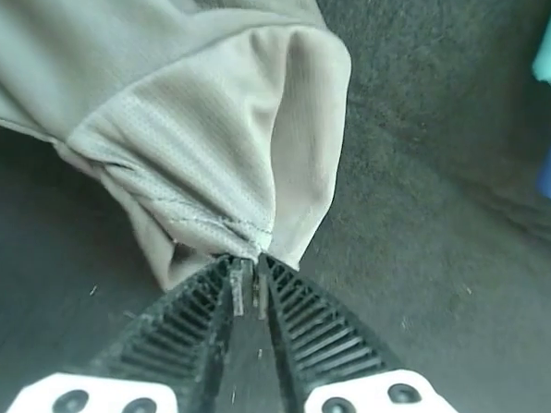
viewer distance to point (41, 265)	7.3 inches
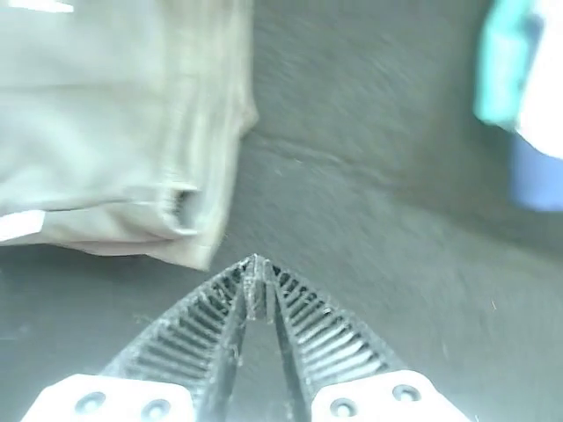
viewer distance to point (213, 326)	3.8 inches
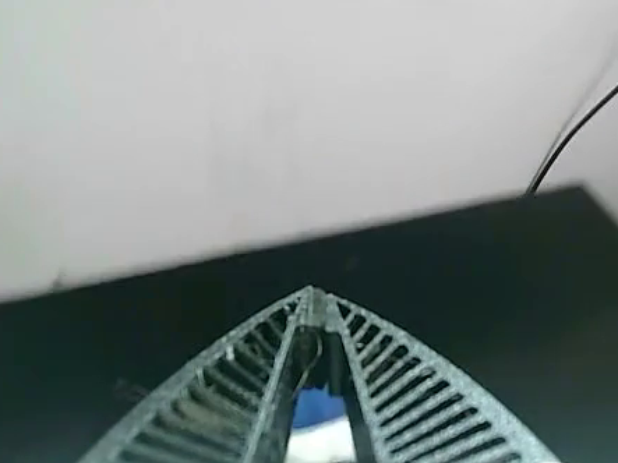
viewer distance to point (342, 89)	12.6 inches
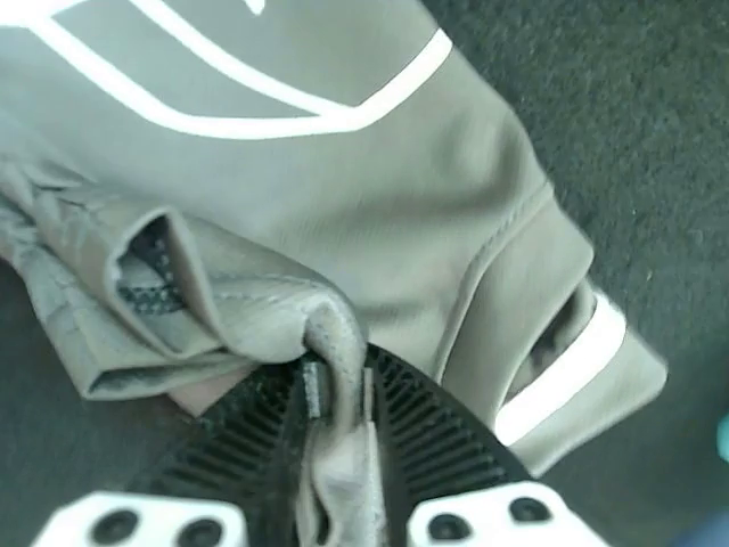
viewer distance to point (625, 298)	6.5 inches
